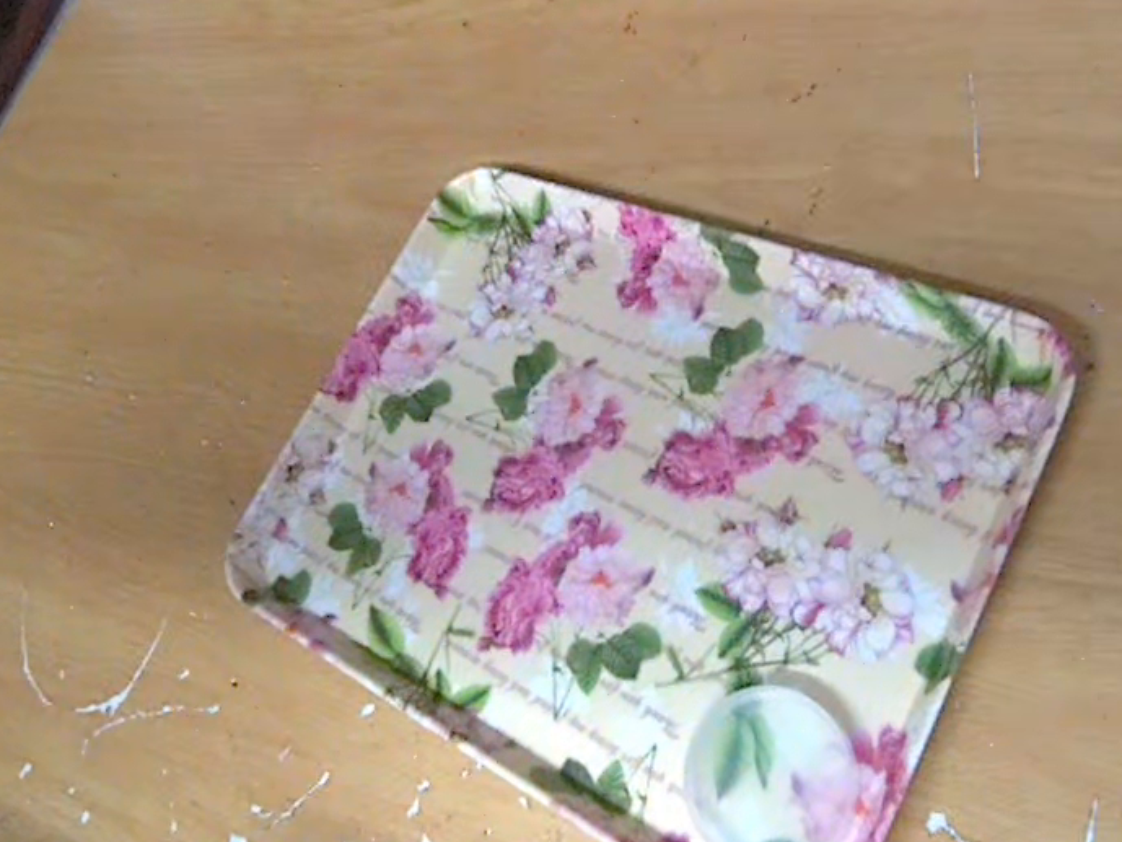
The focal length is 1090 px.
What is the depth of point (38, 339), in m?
0.615
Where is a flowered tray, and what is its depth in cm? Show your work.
Position in the image: (661, 463)
Edges: (516, 783), (757, 240)
Size in the image = sqrt((757 - 516)**2 + (783 - 240)**2) = 594 px
Real size ~ 21.6 cm
Depth = focal length * real size / size in the image = 1090 * 21.6 / 594 = 39.6 cm
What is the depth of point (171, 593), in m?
0.497
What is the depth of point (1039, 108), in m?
0.424
